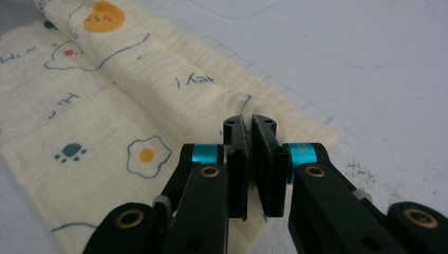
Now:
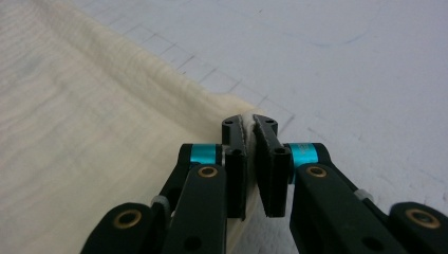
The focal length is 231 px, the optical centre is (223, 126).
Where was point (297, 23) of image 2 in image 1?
[336, 48]
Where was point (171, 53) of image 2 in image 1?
[234, 60]
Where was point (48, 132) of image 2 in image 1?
[141, 108]
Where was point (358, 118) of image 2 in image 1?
[384, 125]
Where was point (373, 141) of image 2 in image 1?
[395, 143]
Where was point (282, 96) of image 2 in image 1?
[323, 102]
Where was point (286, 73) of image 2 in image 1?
[326, 85]
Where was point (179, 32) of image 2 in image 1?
[239, 44]
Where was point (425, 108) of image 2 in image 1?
[440, 124]
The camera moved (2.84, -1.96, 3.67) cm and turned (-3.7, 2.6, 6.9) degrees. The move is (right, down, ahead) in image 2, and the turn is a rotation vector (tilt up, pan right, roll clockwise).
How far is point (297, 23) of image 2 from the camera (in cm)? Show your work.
In image 1: (336, 48)
Lens distortion: small
Without the rotation = (336, 48) rotated by (3.7, -2.6, -6.9) degrees = (315, 20)
Disparity in x = 315 - 297 = 18 px
Pixels from centre = 315 - 223 = 92 px
Depth = (focal length * move right - pixels from centre * move ahead) / disparity = (231 * 2.84 - 92 * 3.67) / 18 = (656.04 - 337.64) / 18 = 318.4 / 18 = 17.7 cm
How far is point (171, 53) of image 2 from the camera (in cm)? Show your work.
In image 1: (234, 60)
Lens distortion: small
Without the rotation = (234, 60) rotated by (3.7, -2.6, -6.9) degrees = (215, 43)
Disparity in x = 215 - 171 = 44 px
Pixels from centre = 215 - 223 = -8 px
Depth = (focal length * move right - pixels from centre * move ahead) / disparity = (231 * 2.84 - (-8) * 3.67) / 44 = (656.04 - (-29.36)) / 44 = 685.4 / 44 = 15.6 cm
